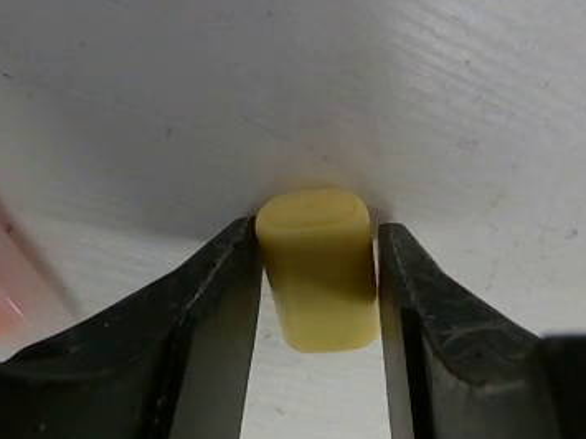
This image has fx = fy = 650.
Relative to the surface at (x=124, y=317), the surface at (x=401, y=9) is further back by 2.5cm.
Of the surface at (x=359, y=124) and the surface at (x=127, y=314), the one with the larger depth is the surface at (x=359, y=124).
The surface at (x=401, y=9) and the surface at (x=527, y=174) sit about 5.1cm from each other.
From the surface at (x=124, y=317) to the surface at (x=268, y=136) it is 5.6cm.
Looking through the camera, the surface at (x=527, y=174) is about 14.3cm away.
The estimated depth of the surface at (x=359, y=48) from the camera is 12.2cm.
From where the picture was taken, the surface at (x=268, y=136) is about 13.5cm away.
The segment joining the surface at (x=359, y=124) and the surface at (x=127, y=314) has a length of 6.4cm.
